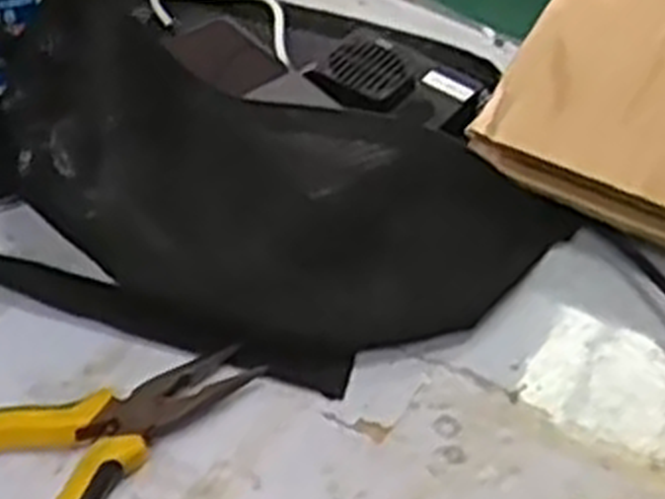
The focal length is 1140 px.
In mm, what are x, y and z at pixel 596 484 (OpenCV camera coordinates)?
(104, 93, 467)

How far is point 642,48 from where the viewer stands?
62.8cm

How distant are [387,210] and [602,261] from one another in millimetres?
118

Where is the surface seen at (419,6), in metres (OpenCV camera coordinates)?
(0.051, -0.144, 0.673)

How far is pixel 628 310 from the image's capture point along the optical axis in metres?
0.546

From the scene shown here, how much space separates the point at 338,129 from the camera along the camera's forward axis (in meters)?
0.498

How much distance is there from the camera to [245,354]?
480mm

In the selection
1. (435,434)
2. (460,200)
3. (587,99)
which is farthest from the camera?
(587,99)

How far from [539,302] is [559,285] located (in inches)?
0.68

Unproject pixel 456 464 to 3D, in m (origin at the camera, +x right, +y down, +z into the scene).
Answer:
(0.049, 0.086, 0.467)

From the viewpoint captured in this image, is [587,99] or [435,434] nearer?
[435,434]

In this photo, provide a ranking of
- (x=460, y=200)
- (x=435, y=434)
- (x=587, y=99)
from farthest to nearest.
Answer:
(x=587, y=99) > (x=460, y=200) > (x=435, y=434)

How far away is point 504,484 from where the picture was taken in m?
0.462

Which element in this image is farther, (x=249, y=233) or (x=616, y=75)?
(x=616, y=75)

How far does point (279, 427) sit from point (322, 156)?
11.8 centimetres

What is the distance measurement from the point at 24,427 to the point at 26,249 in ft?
0.356

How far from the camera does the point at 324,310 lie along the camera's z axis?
0.495 m

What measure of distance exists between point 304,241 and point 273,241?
0.014m

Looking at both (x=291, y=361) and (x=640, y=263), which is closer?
(x=291, y=361)

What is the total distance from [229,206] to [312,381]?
82 mm

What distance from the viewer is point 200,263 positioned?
0.476m

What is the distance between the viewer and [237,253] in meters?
0.482

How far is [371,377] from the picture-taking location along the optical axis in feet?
1.600
